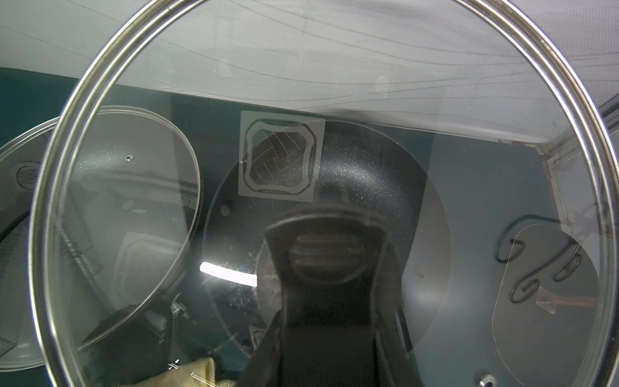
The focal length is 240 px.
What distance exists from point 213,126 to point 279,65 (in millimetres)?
168

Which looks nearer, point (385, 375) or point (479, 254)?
point (385, 375)

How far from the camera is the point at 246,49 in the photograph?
40.1 cm

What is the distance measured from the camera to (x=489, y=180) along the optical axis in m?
0.41

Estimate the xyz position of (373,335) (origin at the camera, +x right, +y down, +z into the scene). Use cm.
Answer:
(2.0, 4.1, 7.2)

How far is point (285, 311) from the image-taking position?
0.08 meters

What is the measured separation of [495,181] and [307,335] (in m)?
0.48

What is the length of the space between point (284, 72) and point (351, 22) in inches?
5.59

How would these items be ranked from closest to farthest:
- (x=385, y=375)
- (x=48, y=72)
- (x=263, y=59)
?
(x=385, y=375), (x=263, y=59), (x=48, y=72)

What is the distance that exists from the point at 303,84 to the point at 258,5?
131 mm

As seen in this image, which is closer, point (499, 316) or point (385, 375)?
point (385, 375)

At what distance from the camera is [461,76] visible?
359 millimetres

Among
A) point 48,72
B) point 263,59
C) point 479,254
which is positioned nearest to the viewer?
point 479,254

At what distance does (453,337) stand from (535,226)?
223mm

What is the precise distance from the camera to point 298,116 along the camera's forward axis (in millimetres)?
482

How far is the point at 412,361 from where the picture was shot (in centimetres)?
31.1

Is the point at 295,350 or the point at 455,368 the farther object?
the point at 455,368

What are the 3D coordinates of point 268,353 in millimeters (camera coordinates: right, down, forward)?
(-12, 45, 73)

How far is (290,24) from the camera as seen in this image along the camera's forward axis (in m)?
0.35

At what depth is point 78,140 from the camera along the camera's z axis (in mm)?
130

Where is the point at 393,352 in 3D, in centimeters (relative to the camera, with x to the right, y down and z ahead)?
(2.6, 4.5, 7.1)

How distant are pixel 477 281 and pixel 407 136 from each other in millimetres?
258

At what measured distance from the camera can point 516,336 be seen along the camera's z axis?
301mm
